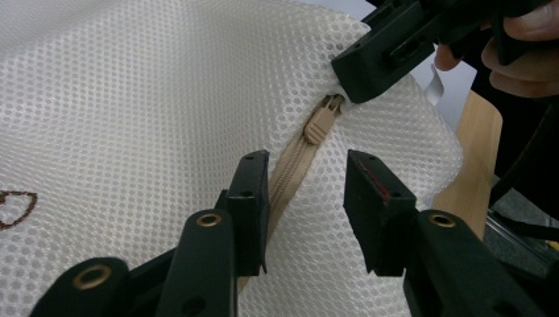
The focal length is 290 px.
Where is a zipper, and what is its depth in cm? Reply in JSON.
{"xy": [290, 173], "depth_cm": 13.2}
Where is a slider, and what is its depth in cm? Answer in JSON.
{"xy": [319, 119], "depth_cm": 13.4}
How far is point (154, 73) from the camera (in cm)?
19.8
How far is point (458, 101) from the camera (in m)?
0.32
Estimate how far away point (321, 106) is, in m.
0.14
